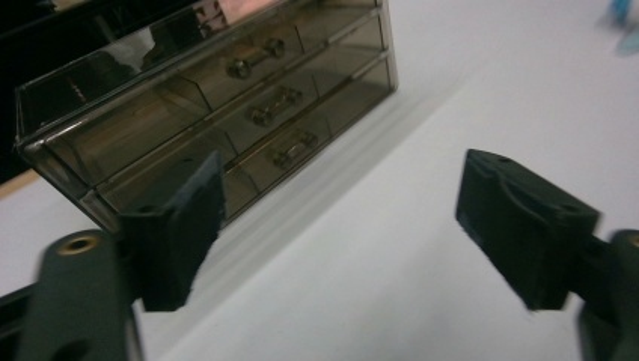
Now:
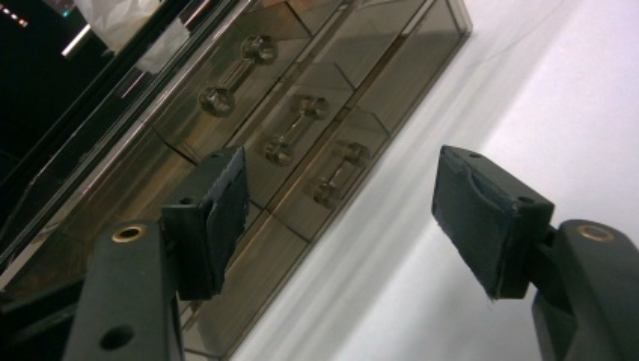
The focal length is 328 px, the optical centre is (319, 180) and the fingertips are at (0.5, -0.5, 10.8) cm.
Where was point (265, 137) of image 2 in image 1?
[256, 105]
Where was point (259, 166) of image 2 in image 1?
[244, 124]
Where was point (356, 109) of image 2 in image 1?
[316, 109]
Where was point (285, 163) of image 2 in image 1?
[266, 126]
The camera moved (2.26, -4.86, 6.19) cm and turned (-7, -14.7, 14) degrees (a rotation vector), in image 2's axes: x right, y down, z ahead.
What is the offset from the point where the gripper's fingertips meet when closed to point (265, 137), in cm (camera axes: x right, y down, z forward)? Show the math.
Match in image 1: (256, 105)
Lens distortion: small
Without the rotation = (256, 105) rotated by (7, 14.7, -14) degrees = (318, 72)
Parallax in y = 72 − 137 = -65 px
Pixels from centre = 72 − 180 = -108 px
Depth = (focal length × move down − pixels from centre × move ahead) / parallax = (328 × (-4.86) − (-108) × 6.19) / (-65) = (-1594.08 − (-668.52)) / (-65) = -925.56 / (-65) = 14.2 cm
Right of the camera = (x − centre x) × depth / focal length = (265 − 319) × 14.2 / 328 = -2.3 cm
Down from the camera = (y − centre y) × depth / focal length = (137 − 180) × 14.2 / 328 = -1.9 cm
Offset = (right, down, depth) − fingertips = (-2.3, -1.9, 14.2) − (0.5, -0.5, 10.8) = (-2.8, -1.4, 3.4) cm
If I closed now, would that point be between the fingertips? no
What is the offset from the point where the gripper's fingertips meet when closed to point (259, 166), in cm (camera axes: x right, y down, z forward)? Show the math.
Match in image 1: (244, 124)
Lens distortion: small
Without the rotation = (244, 124) rotated by (7, 14.7, -14) degrees = (312, 94)
Parallax in y = 94 − 166 = -72 px
Pixels from centre = 94 − 180 = -86 px
Depth = (focal length × move down − pixels from centre × move ahead) / parallax = (328 × (-4.86) − (-86) × 6.19) / (-72) = (-1594.08 − (-532.34)) / (-72) = -1061.74 / (-72) = 14.7 cm
Right of the camera = (x − centre x) × depth / focal length = (259 − 319) × 14.7 / 328 = -2.7 cm
Down from the camera = (y − centre y) × depth / focal length = (166 − 180) × 14.7 / 328 = -0.6 cm
Offset = (right, down, depth) − fingertips = (-2.7, -0.6, 14.7) − (0.5, -0.5, 10.8) = (-3.2, -0.1, 3.9) cm
If I closed now, would that point be between the fingertips? no
